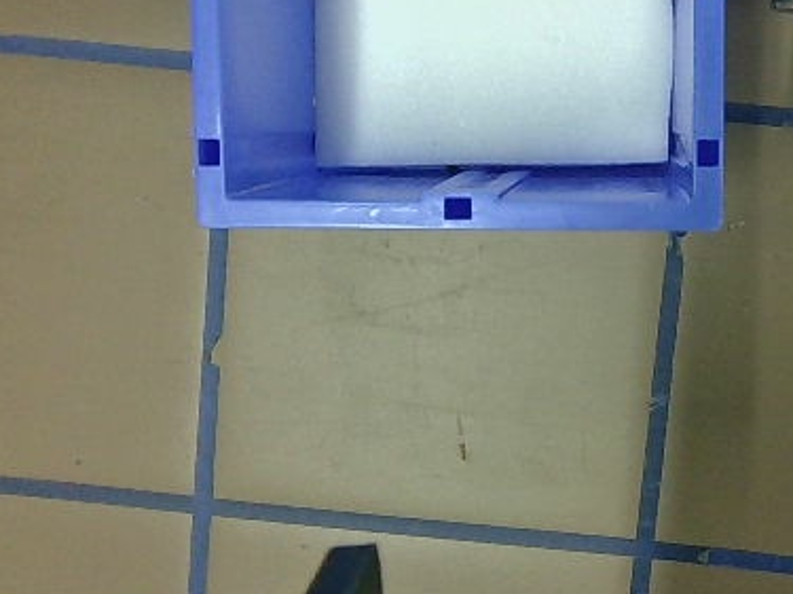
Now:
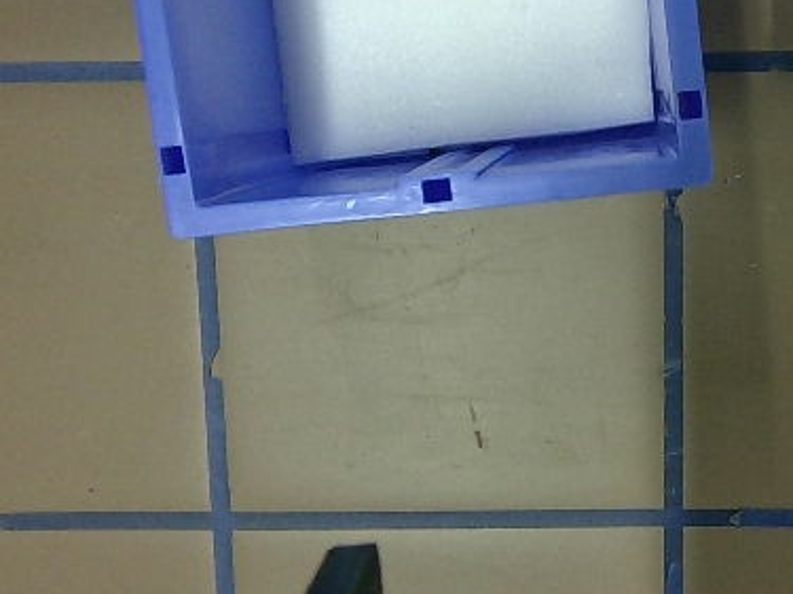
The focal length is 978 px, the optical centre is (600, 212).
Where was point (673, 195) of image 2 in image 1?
[677, 236]
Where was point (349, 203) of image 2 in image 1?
[373, 212]
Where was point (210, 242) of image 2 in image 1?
[225, 233]
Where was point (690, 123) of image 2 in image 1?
[706, 170]
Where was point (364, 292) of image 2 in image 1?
[368, 297]
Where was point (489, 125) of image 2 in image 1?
[508, 149]
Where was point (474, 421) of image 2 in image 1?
[460, 434]
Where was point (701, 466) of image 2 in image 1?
[676, 501]
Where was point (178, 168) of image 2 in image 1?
[213, 160]
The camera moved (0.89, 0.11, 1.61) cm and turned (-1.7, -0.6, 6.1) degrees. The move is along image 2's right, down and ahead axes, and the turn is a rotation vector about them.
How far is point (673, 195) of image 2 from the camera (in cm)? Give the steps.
In image 1: (677, 236)
Lens distortion: small
With the camera's turn undone = (677, 236) rotated by (1.7, 0.6, -6.1) degrees = (688, 198)
Parallax in x = 688 − 673 = 15 px
Pixels from centre = 688 − 600 = 88 px
Depth = (focal length × move right − pixels from centre × move ahead) / parallax = (978 × 0.89 − 88 × 1.61) / 15 = (870.42 − 141.68) / 15 = 728.74 / 15 = 48.6 cm
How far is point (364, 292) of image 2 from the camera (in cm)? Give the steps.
In image 1: (368, 297)
Lens distortion: small
With the camera's turn undone = (368, 297) rotated by (1.7, 0.6, -6.1) degrees = (388, 291)
Parallax in x = 388 − 364 = 24 px
Pixels from centre = 388 − 600 = -212 px
Depth = (focal length × move right − pixels from centre × move ahead) / parallax = (978 × 0.89 − (-212) × 1.61) / 24 = (870.42 − (-341.32)) / 24 = 1211.74 / 24 = 50.5 cm
